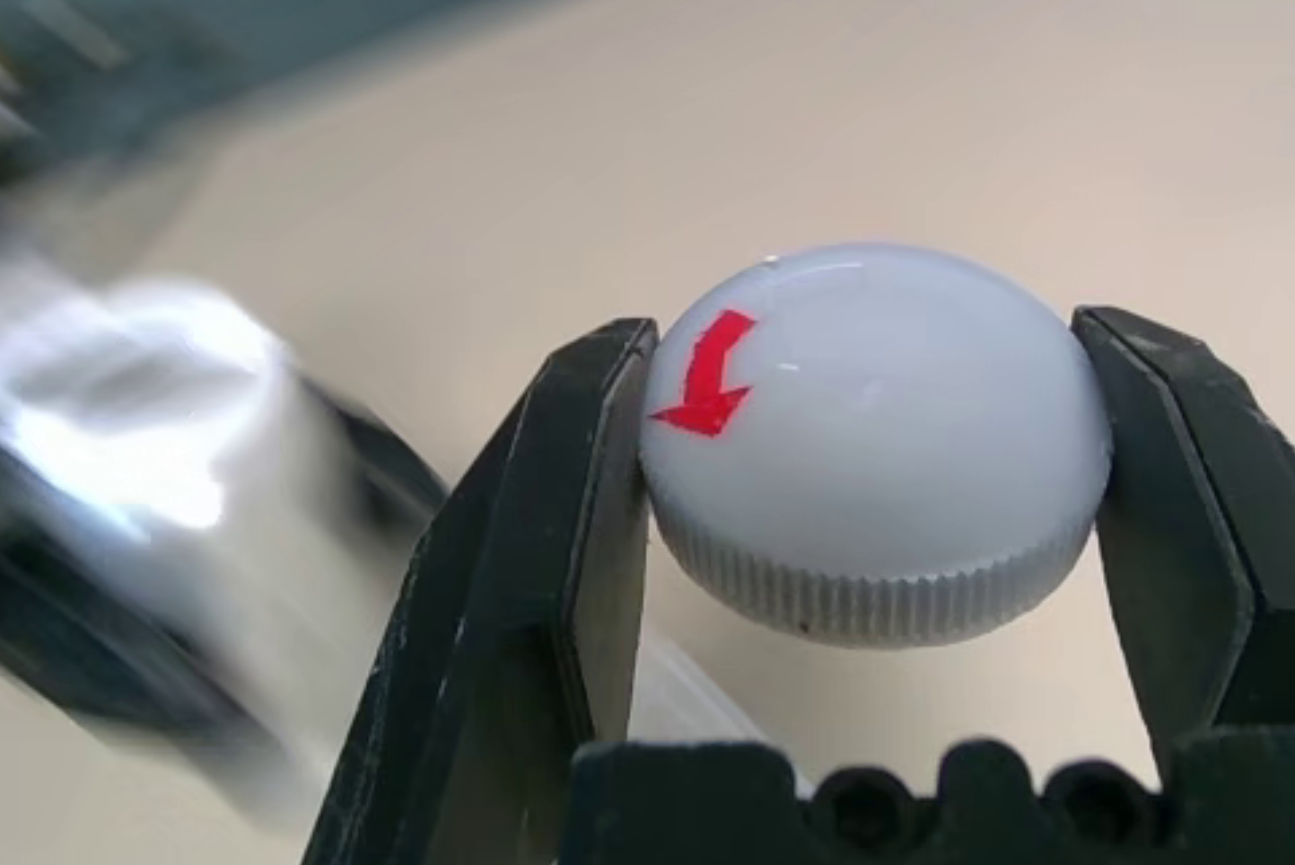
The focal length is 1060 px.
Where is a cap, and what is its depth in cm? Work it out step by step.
Position in the image: (873, 437)
Edges: (642, 445), (1110, 445)
Span in the image = 1110 - 642 = 468 px
Real span ≈ 4.8 cm
Distance from the camera = focal length · real span / span in the image = 1060 · 4.8 / 468 = 10.9 cm
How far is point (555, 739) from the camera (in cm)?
8.3
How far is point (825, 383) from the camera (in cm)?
10.9
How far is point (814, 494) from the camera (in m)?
0.101
